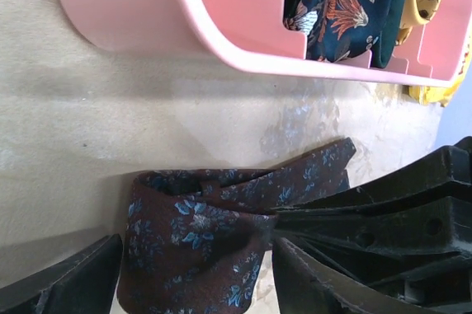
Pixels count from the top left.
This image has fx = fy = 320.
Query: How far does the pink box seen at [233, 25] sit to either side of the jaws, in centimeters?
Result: 1.7 cm right
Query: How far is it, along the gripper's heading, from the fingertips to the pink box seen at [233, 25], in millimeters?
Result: 55 mm
